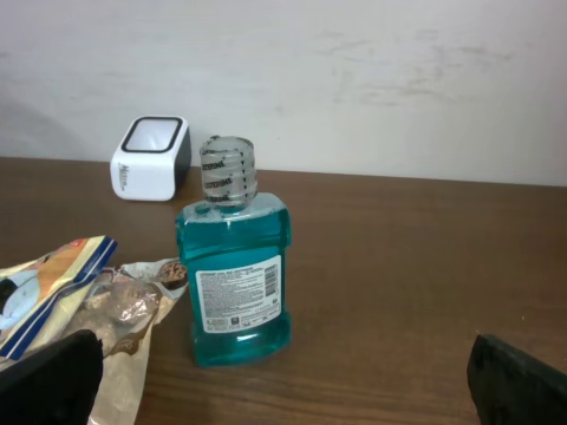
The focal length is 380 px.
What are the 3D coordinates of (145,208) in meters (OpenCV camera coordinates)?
(-0.188, -0.006, 0.524)

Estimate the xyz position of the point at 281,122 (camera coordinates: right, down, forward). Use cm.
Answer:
(-0.3, -14.2, 60.4)

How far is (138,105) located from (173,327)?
42.2 centimetres

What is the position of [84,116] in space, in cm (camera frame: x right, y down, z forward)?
(-33.6, -16.3, 64.3)

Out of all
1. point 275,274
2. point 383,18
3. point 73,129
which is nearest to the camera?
point 275,274

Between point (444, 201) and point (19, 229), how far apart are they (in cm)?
56.4

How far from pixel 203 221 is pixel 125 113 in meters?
0.482

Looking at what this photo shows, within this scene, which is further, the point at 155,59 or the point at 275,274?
the point at 155,59

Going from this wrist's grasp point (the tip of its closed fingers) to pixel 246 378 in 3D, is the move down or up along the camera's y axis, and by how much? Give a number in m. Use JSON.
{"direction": "down", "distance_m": 0.090}

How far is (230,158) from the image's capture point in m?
0.225

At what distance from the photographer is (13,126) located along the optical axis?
67.0 cm

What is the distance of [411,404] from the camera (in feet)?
0.879

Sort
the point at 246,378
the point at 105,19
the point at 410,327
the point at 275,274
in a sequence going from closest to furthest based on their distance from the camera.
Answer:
the point at 275,274
the point at 246,378
the point at 410,327
the point at 105,19

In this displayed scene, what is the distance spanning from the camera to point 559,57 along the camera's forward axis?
508mm

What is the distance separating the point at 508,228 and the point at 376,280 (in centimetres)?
21.5

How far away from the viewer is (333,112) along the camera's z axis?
0.585 m

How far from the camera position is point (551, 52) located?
1.660 feet

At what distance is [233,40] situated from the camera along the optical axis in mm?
553

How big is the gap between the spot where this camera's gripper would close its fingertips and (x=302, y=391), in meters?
0.206

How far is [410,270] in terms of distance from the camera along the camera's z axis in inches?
15.86

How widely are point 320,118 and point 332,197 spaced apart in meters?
0.131

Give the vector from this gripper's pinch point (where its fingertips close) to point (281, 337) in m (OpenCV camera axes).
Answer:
(-0.001, 0.063, 0.205)

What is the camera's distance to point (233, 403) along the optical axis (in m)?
0.269

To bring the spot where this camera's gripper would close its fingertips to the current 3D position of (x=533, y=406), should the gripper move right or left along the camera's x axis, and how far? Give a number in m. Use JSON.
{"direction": "right", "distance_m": 0.047}

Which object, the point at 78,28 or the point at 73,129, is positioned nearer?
the point at 78,28

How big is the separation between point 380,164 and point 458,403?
16.12 inches

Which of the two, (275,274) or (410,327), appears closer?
(275,274)
